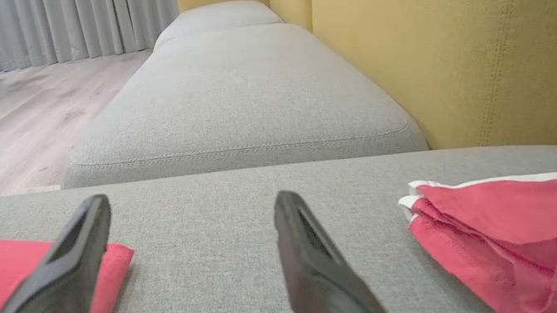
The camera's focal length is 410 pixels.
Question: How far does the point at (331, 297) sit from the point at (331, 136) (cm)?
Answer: They're about 53.0 cm apart.

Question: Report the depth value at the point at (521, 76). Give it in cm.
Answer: 55.9 cm or so.

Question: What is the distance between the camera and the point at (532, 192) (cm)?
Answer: Looks like 30.0 cm.

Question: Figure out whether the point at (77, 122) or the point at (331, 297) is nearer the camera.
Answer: The point at (331, 297), it seems.

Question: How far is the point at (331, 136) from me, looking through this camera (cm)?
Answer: It's about 60.4 cm away.

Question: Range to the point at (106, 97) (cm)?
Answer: That's 218.2 cm.

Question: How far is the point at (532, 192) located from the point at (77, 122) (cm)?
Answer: Estimated: 189.9 cm.

